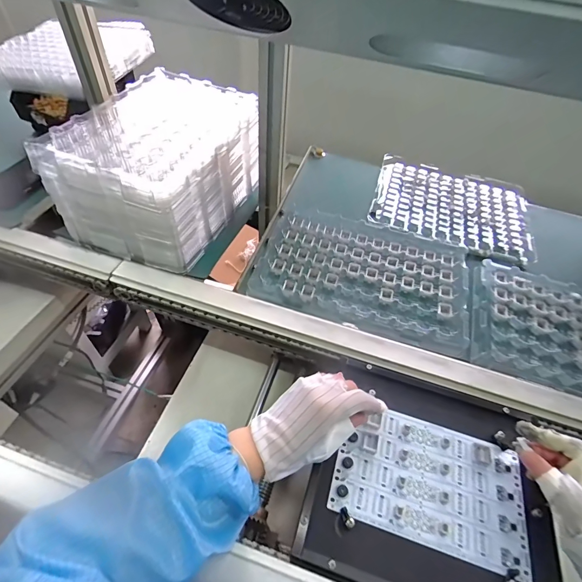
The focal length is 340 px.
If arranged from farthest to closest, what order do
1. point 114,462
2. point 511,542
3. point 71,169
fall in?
point 114,462, point 71,169, point 511,542

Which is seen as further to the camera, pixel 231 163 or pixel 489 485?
pixel 231 163

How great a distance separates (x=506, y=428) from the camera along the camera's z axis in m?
0.428

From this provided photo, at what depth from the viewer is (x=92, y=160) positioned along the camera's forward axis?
473 millimetres

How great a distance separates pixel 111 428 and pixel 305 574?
3.000ft

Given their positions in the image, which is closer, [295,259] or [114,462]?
[295,259]

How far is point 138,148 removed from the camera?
0.516 meters

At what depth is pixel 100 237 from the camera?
1.807 ft

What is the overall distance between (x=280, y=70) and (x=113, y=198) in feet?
0.996

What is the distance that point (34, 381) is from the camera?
113.7cm

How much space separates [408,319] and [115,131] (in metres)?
0.540

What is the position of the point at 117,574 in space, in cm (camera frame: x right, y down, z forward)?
(-13.4, 21.9, 26.2)

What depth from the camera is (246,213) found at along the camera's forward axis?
69.1cm

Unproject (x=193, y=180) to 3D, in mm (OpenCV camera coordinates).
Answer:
(-143, -163, 501)

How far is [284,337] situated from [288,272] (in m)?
0.113

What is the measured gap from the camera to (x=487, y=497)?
0.383 metres

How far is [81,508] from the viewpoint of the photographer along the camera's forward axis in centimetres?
29.1

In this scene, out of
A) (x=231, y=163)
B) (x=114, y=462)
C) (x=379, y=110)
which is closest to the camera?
(x=231, y=163)

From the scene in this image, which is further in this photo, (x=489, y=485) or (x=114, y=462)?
(x=114, y=462)

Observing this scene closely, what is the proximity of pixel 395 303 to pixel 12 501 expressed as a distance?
1.684 ft

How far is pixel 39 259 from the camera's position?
0.549 m

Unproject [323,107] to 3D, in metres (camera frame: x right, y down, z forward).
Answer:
(0.095, -0.533, 0.985)

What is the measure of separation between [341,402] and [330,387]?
0.020m
